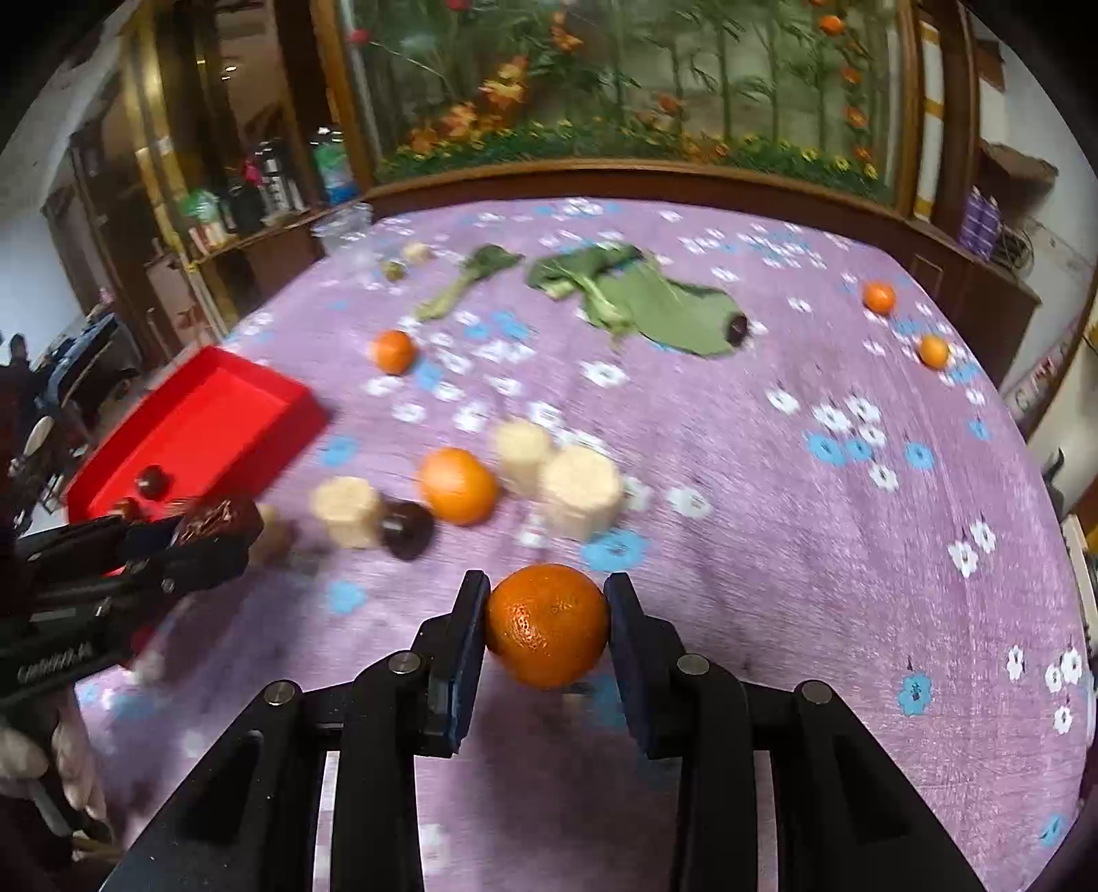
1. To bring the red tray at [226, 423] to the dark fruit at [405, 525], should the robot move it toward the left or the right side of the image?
Right
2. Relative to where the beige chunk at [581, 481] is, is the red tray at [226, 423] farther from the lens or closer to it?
Farther
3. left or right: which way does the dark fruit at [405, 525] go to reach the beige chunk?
Right
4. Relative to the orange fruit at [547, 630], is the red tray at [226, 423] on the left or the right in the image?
Left
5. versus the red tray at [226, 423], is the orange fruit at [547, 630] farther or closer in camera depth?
Closer
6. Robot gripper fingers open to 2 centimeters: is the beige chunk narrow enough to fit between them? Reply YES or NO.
NO
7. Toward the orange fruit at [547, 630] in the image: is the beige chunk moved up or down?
Down
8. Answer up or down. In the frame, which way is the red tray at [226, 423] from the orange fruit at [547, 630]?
Up
